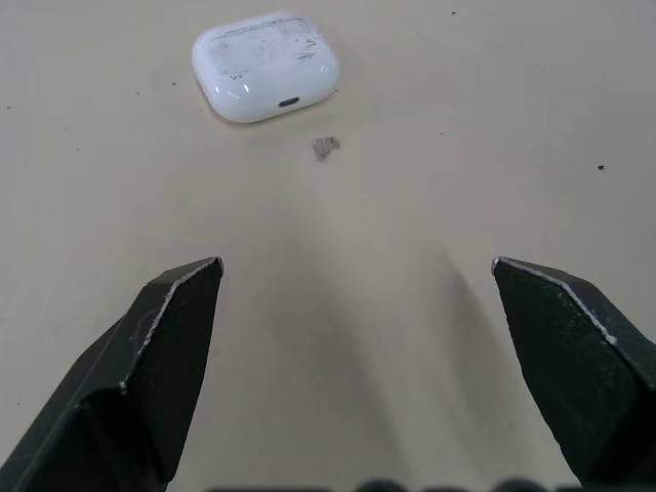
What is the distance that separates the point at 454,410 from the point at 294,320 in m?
0.048

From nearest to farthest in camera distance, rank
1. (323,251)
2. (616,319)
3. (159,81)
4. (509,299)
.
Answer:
(616,319), (509,299), (323,251), (159,81)

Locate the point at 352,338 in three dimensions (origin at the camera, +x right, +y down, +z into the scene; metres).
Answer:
(0.006, 0.025, 0.111)

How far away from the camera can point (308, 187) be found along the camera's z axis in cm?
13.6

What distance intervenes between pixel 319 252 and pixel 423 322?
3.7 centimetres

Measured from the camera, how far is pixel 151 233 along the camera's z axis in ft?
0.401

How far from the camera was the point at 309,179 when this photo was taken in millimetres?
138

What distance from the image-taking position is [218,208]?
0.129 meters

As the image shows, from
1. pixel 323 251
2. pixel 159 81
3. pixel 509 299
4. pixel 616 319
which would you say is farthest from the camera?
pixel 159 81

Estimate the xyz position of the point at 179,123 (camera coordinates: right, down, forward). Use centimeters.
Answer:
(-5.4, -4.4, 14.4)

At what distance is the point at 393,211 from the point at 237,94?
0.226 ft

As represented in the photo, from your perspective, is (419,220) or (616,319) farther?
(419,220)

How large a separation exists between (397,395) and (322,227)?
5.5 centimetres

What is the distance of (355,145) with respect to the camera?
0.146 meters

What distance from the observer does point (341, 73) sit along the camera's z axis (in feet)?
0.525

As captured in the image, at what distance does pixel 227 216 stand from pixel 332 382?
0.061 m

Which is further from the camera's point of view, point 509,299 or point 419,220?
point 419,220

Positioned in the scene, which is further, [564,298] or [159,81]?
[159,81]

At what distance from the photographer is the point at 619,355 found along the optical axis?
6.1cm

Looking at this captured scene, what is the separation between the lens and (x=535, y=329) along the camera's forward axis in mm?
81

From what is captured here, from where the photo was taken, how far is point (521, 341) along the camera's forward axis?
0.283 feet

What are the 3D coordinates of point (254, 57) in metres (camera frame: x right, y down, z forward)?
(-0.028, -0.071, 0.151)

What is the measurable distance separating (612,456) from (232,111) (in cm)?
13.8
